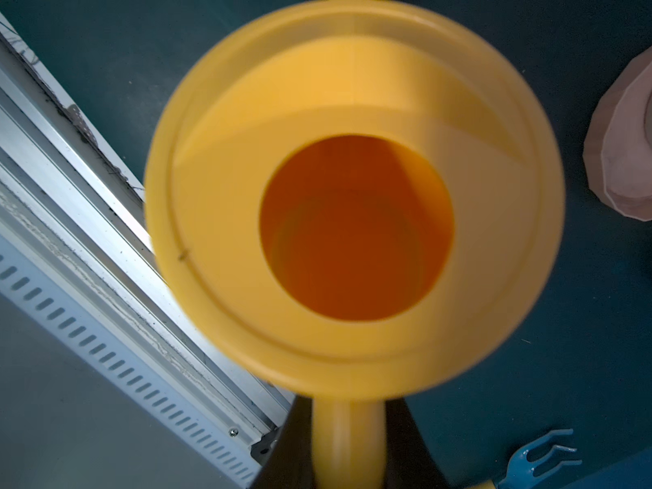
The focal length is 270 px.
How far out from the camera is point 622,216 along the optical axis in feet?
0.81

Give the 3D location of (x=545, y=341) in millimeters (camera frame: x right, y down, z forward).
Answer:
(245, 100, 299)

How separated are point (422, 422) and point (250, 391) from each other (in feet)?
0.68

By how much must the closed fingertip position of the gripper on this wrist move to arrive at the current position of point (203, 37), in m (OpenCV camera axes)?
(-0.083, -0.174, 0.081)

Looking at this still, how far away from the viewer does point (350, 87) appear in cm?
6.1

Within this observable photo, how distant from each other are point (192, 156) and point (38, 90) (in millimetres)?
218

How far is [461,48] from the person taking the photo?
0.206ft

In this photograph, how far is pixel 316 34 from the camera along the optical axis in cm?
6.0

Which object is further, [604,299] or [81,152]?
[604,299]

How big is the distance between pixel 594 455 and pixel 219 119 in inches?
23.88

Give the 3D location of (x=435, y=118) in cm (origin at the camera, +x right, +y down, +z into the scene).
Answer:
(2.6, -2.7, 6.3)

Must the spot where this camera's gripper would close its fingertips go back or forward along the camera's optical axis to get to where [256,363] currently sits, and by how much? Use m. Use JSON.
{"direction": "back", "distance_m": 0.042}

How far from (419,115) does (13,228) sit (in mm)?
308

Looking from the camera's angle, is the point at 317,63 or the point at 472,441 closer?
the point at 317,63

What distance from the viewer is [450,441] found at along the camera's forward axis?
0.35 meters

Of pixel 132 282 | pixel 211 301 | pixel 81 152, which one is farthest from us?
pixel 132 282

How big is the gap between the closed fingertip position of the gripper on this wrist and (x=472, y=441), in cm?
36.6

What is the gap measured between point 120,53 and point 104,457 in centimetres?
38.7

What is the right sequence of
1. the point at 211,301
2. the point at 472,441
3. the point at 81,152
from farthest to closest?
the point at 472,441, the point at 81,152, the point at 211,301

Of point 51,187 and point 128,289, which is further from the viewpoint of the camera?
point 128,289

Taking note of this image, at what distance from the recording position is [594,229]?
9.85 inches

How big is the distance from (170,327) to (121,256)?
7.6 cm

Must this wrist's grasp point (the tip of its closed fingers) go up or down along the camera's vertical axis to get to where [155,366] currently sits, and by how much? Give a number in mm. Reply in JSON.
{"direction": "down", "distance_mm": 65}

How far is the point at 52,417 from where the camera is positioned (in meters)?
0.29

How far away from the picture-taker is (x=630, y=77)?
19.3cm

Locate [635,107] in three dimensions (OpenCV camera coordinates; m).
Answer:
(0.236, -0.097, 0.199)

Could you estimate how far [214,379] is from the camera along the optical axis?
0.30 m
